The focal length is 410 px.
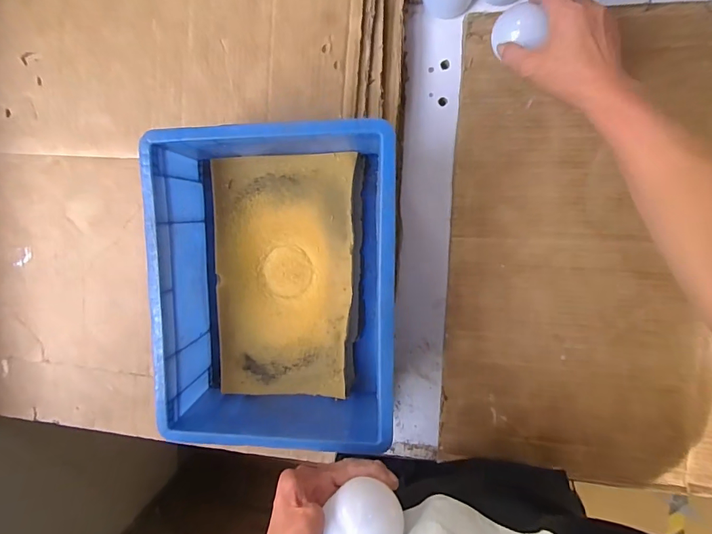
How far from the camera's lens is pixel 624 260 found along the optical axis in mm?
557

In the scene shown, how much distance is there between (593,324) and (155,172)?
575mm

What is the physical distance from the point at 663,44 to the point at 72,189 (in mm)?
797

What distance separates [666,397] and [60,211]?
86.6cm

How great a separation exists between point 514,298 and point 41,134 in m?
0.70

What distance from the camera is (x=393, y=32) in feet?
1.71

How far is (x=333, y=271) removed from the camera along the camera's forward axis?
495mm

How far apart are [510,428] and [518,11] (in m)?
0.53

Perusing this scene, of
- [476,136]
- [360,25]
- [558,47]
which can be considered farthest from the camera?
[476,136]

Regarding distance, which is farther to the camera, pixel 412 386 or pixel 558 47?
pixel 412 386

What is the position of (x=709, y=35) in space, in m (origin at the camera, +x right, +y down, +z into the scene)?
(0.417, -0.277, 0.529)

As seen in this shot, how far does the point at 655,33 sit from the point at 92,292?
2.668 ft

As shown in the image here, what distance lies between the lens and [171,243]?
0.44 meters

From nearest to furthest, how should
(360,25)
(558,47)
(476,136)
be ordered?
(558,47) → (360,25) → (476,136)

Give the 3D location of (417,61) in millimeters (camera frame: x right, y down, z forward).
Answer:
(81, -279, 565)

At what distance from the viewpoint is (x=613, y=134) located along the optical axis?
382 millimetres

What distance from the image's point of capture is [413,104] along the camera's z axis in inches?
22.33

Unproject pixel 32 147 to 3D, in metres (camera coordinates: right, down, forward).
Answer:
(-0.462, -0.170, 0.539)

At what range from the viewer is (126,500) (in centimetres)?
102.7

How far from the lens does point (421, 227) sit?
1.897 ft

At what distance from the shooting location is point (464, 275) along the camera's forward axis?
0.58 metres

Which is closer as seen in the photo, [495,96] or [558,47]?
[558,47]
